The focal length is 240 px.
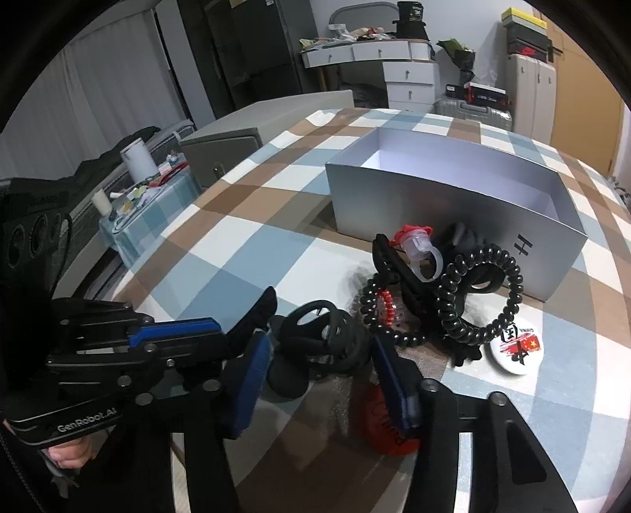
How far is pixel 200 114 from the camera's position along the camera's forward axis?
2211 millimetres

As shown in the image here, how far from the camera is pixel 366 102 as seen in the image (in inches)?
61.08

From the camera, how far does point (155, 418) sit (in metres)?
0.054

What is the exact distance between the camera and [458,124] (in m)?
0.369

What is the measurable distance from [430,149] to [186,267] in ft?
0.857

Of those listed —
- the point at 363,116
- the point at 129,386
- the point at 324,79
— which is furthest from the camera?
the point at 324,79

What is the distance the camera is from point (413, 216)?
14.8 cm

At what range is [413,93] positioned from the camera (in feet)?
3.942

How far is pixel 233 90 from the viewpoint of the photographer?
1.818m

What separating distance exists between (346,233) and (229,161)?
44.6 cm

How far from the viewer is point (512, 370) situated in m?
0.096

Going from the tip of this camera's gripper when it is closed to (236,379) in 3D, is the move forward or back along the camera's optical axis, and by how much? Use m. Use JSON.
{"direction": "back", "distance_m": 0.050}

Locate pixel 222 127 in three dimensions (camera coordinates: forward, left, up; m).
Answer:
(0.495, 0.252, 0.371)

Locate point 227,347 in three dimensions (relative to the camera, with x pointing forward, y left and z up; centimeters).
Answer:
(13.4, 5.7, -4.4)

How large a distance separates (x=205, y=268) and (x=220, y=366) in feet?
0.348

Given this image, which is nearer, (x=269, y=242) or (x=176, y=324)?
(x=176, y=324)

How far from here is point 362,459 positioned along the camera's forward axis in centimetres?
9.4

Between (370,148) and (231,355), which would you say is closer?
(231,355)

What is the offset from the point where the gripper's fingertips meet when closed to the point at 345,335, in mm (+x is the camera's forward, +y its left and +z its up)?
(-25, -9, 10)

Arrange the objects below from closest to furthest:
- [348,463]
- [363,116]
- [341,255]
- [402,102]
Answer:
[348,463]
[341,255]
[363,116]
[402,102]

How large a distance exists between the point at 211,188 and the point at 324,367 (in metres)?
0.317

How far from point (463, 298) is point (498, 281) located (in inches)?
0.96

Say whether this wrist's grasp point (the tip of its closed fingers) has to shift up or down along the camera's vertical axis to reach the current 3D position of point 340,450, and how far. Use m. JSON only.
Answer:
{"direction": "down", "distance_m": 0.052}

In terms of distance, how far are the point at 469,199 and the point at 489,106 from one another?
1.399 meters

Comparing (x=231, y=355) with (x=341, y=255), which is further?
(x=341, y=255)

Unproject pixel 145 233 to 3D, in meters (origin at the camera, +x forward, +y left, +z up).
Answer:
(0.639, 0.584, 0.135)

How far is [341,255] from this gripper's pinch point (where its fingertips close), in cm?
7.7
